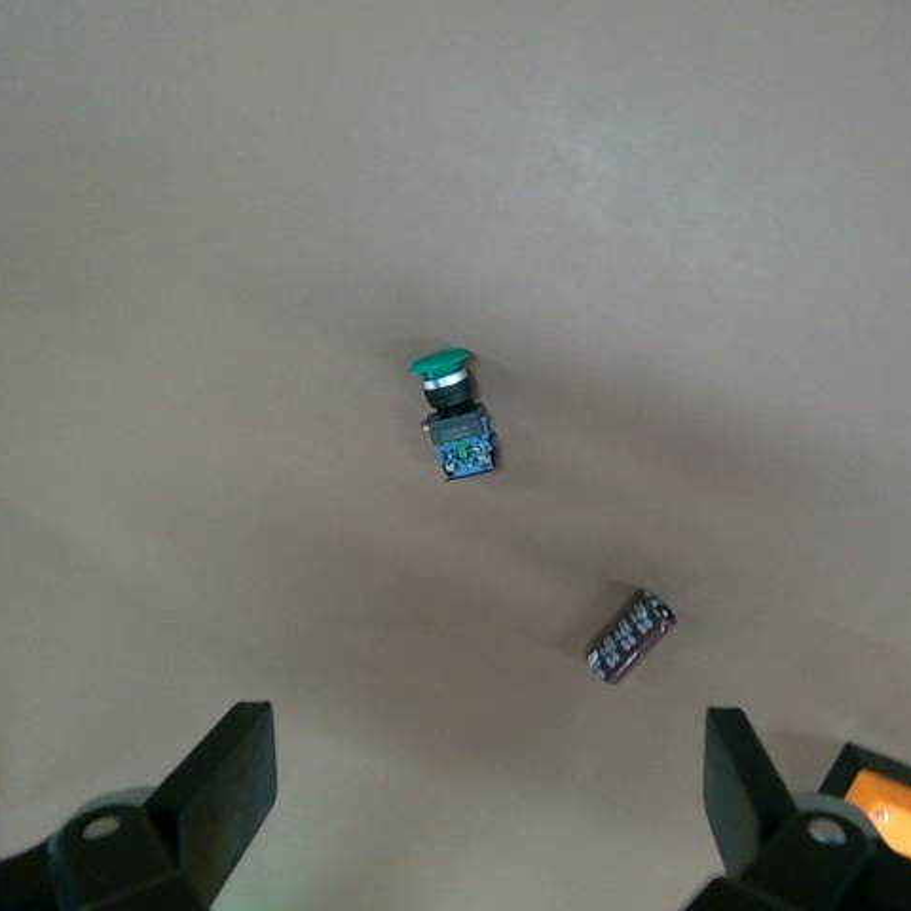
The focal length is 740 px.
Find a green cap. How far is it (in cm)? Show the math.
Pixel: (446, 361)
Edge pixels: (413, 373), (469, 354)
Size in pixels = sqrt((469 - 413)^2 + (373 - 354)^2) = 59 px
Real size ≈ 3.6 cm
Distance = focal length * real size / size in pixels = 740 * 3.6 / 59 = 45.2 cm
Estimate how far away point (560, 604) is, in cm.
51.0
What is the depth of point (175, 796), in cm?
11.6
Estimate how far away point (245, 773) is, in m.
0.14
